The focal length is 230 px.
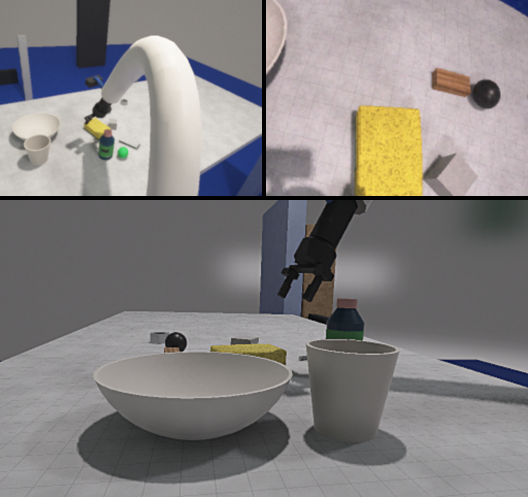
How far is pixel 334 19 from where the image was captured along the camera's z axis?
12.30 inches

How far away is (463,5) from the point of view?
0.401m

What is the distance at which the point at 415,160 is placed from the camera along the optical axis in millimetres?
233

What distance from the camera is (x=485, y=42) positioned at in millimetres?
377

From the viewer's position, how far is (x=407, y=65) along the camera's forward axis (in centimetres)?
31.3

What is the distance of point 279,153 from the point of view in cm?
22.6

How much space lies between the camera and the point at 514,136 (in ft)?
1.067
